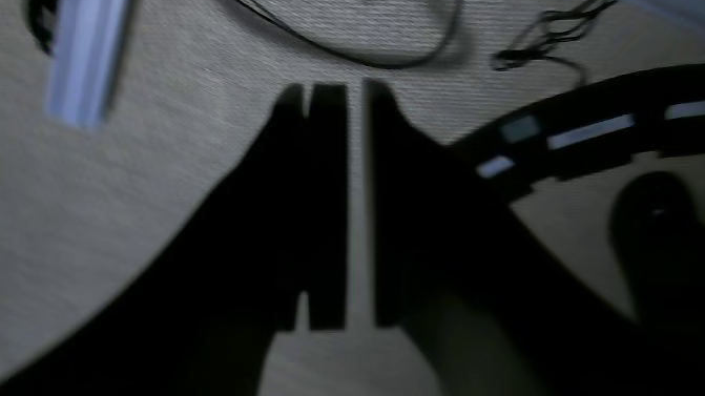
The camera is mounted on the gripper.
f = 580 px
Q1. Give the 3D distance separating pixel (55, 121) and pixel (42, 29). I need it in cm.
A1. 13.3 cm.

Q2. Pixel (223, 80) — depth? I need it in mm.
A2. 661 mm.

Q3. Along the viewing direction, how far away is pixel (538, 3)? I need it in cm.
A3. 60.4 cm.

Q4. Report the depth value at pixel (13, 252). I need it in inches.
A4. 32.9 in.

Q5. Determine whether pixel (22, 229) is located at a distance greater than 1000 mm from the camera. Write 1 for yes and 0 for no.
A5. 0

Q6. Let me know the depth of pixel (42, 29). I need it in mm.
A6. 604 mm.

